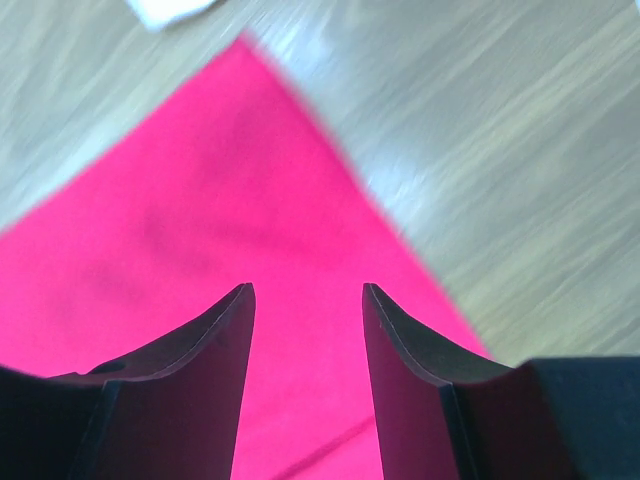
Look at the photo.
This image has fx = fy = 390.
- Calculate the distance from the spot at 623,84 to the spot at 558,196. I need it in cm. Digits only.
= 7.1
- depth from camera for the spot at 147,187
I need it in cm. Digits only.
= 20.5
- Tell me how far into the scene the spot at 557,121 sits, measured from the camera. I need it in cm. Digits only.
= 22.6
- Find the distance between the spot at 623,84 and the camera. I need it in cm. Digits only.
= 22.5
- Figure out whether the spot at 257,394 or the spot at 333,16 is nearer the camera.
= spot at 333,16
- Give me the range from the camera to the spot at 302,245. I need it in cm. Digits only.
= 22.7
